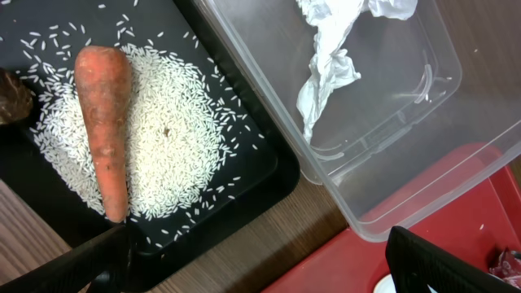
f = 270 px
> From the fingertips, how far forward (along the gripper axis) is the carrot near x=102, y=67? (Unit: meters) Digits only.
0.119
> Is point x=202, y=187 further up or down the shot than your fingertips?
Up.
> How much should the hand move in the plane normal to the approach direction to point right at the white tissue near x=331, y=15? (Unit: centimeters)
5.5 right, 7.4 up
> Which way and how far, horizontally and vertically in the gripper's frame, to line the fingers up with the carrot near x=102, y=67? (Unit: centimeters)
11.1 left, 4.1 up
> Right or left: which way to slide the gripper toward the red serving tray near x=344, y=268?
right
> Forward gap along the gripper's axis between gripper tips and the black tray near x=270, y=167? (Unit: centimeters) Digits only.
15.1
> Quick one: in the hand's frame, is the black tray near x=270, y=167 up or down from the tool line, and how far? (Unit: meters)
0.059 down
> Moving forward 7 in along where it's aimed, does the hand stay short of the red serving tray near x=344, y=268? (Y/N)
N.
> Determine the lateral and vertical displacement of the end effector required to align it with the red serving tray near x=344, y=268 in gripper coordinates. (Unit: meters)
0.094 right, 0.179 down
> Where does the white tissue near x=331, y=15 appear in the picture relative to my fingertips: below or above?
Above.
